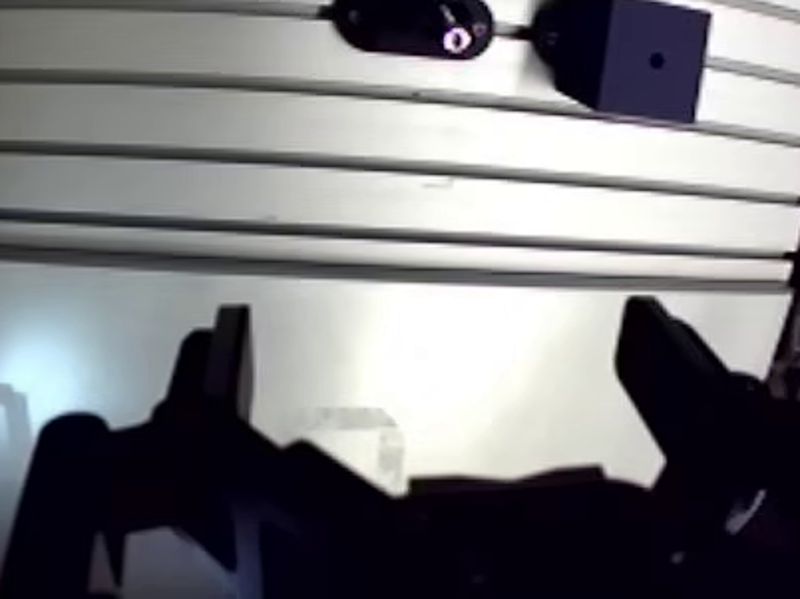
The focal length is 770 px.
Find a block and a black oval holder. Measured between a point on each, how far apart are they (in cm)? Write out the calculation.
Block: at (631, 52), depth ≈ 42.8 cm
Black oval holder: at (410, 18), depth ≈ 46.8 cm
Difference across the image ≈ 13.5 cm
Depth difference = 46.8 − 42.8 = 4.0 cm
Distance = √(difference across the image² + depth difference²) = √(13.5² + 4.0²) = 14.1 cm
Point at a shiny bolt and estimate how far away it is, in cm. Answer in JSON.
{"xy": [458, 38], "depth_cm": 44.0}
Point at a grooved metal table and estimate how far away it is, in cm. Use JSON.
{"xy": [259, 150], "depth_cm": 51.1}
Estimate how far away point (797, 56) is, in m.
0.502
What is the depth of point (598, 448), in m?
0.605
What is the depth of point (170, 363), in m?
0.548
